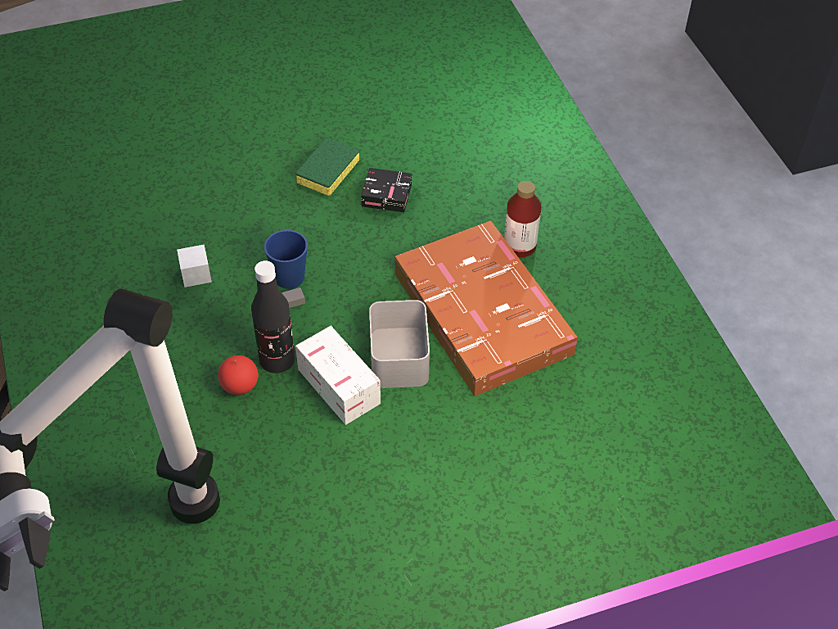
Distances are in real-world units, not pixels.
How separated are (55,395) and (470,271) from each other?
0.831 m

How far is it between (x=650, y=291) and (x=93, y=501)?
100.4 centimetres

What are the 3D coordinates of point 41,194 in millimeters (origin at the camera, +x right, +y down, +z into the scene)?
(-710, -225, 2252)

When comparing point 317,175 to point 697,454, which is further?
point 317,175

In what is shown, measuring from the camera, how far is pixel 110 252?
85.08 inches

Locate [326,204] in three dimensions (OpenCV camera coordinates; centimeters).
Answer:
(-17.4, -20.6, 224.2)

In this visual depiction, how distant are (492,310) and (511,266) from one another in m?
0.106

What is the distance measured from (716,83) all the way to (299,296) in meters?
2.265

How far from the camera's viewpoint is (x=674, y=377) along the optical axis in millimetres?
1996

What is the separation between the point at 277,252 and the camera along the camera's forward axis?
2108mm

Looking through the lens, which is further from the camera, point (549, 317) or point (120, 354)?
point (549, 317)

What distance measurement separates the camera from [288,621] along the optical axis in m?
1.719

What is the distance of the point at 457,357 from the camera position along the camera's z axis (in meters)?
1.979

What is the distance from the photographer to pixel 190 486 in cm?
173.7

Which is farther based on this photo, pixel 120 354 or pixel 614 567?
pixel 614 567

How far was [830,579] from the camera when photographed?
5.513 ft

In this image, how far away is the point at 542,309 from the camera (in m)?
2.022

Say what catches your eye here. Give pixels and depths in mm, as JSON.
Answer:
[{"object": "sponge", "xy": [327, 166], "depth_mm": 2267}, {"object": "bin", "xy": [399, 343], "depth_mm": 2033}]
